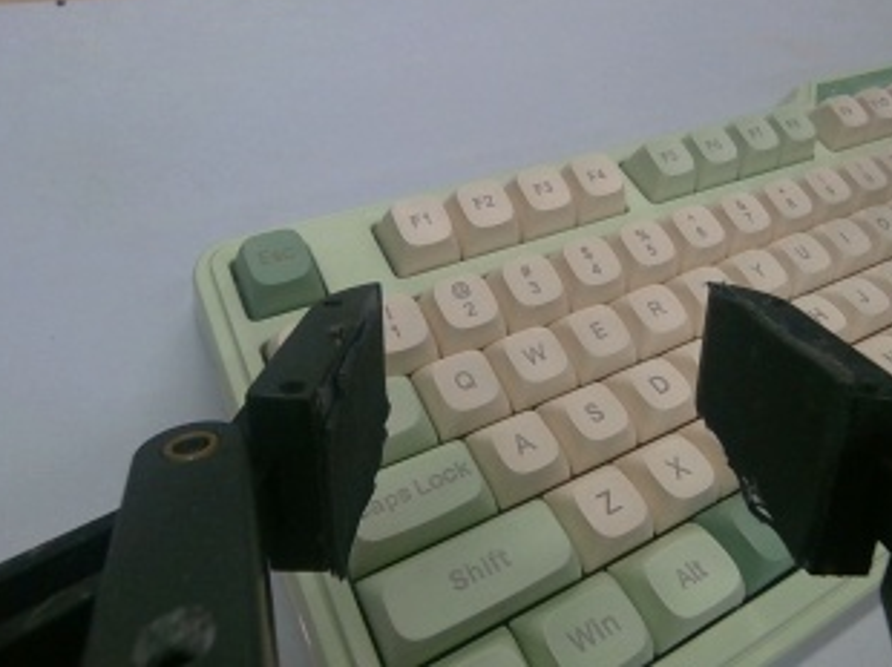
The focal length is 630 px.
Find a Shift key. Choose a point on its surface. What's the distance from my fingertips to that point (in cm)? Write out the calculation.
Where the fingertips would meet: pixel (536, 333), depth ≈ 11.2 cm
Shift key: pixel (435, 599), depth ≈ 11.2 cm
Forward = object depth - fingertip depth = 11.2 - 11.2 = 0.0 cm
Right of the fingertips ≈ -1.8 cm
Down from the fingertips ≈ 4.8 cm
Distance = √(forward² + right² + down²) = √(0.0² + (-1.8)² + 4.8²) = 5.1 cm
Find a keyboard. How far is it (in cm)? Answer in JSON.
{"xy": [562, 544], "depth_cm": 12.1}
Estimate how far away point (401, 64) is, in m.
0.28
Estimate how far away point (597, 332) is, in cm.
15.5
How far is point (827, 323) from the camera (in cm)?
16.8
